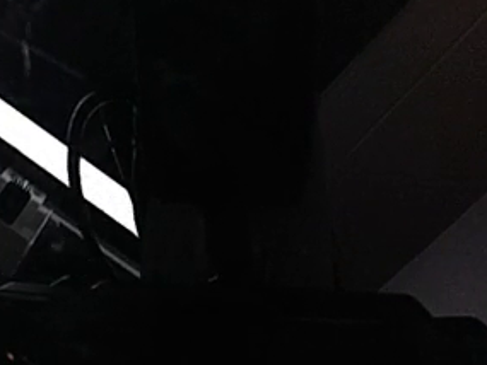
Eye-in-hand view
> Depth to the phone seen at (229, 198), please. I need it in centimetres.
Maybe 6.1 centimetres.
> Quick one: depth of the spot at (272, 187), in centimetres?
6.1 centimetres, roughly.
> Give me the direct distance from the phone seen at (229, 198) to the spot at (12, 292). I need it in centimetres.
About 2.7 centimetres, straight-line.
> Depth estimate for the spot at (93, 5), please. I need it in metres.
Somewhere near 0.056 metres.
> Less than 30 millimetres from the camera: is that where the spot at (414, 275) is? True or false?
false
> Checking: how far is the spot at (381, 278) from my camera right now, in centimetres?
The depth is 6.4 centimetres.
